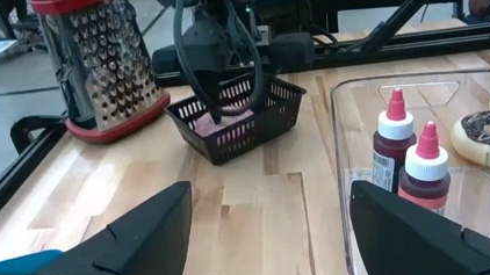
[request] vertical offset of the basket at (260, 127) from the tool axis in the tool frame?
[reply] 3.9 inches down
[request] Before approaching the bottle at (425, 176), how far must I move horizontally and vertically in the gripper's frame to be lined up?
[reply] 4.7 inches right / 2.5 inches down
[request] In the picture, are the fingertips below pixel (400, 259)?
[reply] No
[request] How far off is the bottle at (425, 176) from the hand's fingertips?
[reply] 7.6 inches
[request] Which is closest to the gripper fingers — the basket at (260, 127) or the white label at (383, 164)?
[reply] The white label
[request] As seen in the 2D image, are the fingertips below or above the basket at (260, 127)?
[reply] Below
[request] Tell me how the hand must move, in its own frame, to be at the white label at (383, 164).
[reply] 4.4 inches right / 3.2 inches down / 7.7 inches forward
